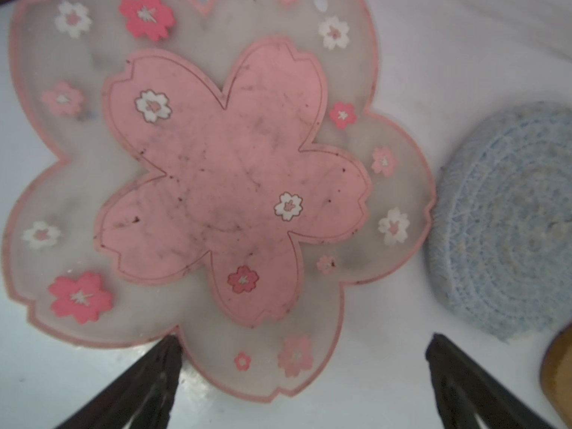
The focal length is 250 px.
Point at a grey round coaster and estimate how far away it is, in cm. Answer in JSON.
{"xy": [528, 215], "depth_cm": 11.7}
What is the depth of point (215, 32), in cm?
8.7
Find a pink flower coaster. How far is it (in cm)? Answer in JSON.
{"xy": [224, 180], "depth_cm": 9.3}
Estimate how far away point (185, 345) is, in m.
0.097
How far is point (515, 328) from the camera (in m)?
0.122
